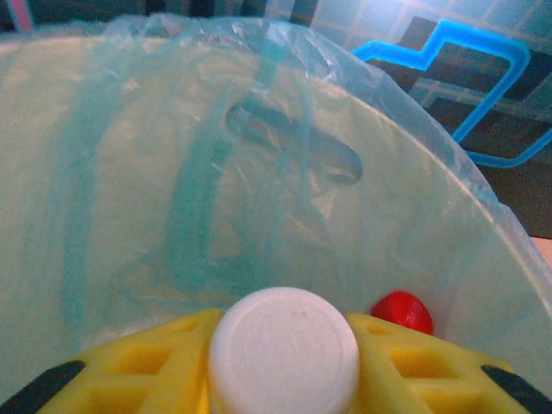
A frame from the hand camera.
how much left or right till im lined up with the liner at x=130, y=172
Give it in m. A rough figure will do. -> 0.09 metres to the left
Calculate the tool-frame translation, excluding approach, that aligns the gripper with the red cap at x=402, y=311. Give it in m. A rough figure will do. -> 0.07 metres to the right and 0.06 metres down
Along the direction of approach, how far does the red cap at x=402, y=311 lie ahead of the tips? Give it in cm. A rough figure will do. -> 7 centimetres
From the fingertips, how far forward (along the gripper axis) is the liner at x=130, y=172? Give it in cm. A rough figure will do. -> 12 centimetres
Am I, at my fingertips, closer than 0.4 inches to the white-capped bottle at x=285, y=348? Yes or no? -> No
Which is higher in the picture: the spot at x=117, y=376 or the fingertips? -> The fingertips
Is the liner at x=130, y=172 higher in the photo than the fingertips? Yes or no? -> Yes
